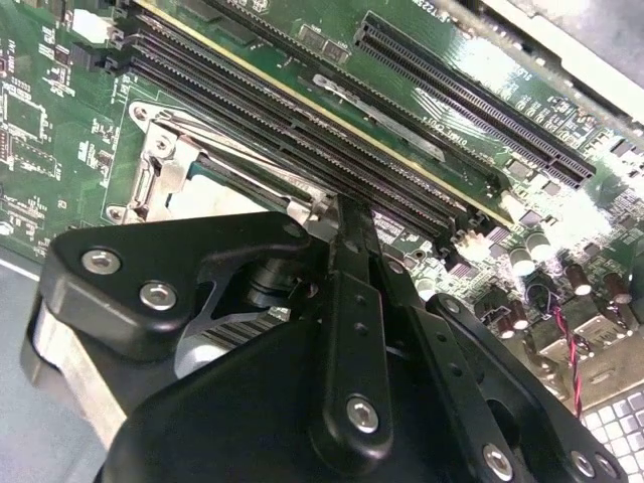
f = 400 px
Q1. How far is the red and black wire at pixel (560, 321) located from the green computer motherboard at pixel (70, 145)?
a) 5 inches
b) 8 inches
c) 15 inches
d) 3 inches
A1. b)

